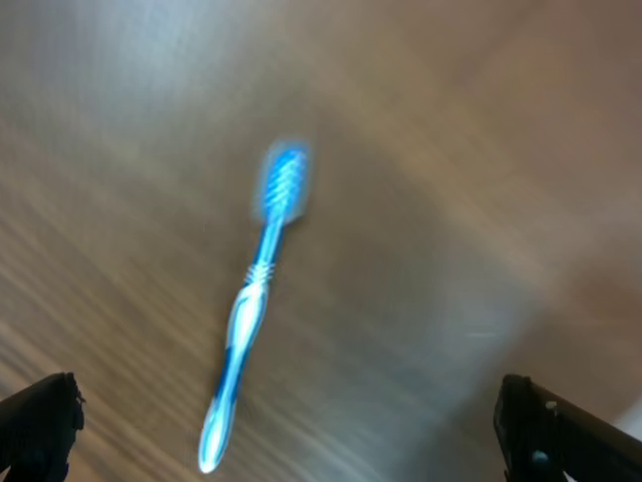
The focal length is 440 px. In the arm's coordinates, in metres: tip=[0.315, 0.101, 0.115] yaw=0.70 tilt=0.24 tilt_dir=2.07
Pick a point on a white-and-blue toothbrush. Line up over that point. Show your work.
White-and-blue toothbrush: at (278, 205)
Going straight down, the gripper lands at: (275, 255)
Offset right in the picture ≈ 0.001 m
Offset up in the picture ≈ 0.025 m
Picture right, in the arm's axes = (cos(yaw), sin(yaw)) = (cos(0.70), sin(0.70)) = (0.765, 0.644)
Picture up, in the arm's axes = (-sin(yaw), cos(yaw)) = (-0.644, 0.765)
Move = offset right × picture right + offset up × picture up = 0.001 × (0.765, 0.644) + 0.025 × (-0.644, 0.765) = (-0.015, 0.020) m
Goal = tip + move = (0.315, 0.101) + (-0.015, 0.020) = (0.300, 0.121) m
Length of the move = √((-0.015)² + 0.020²) = 0.025 m
Lined up before the move (within 0.02 m)? 0.025 ≥ 0.02, so no
